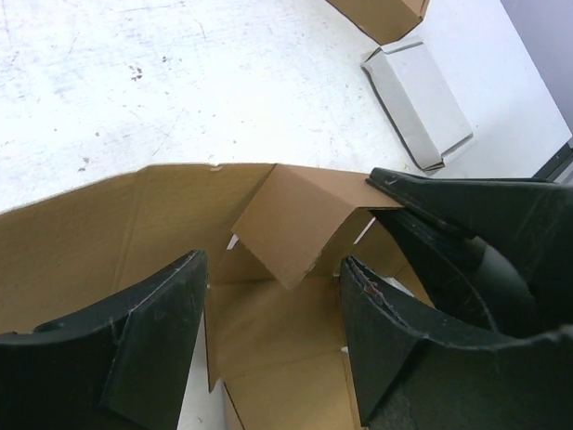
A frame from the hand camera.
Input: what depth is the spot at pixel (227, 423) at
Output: 227 mm
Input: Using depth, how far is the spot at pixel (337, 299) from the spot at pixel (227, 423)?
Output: 115 mm
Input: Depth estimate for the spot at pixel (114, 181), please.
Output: 134 mm
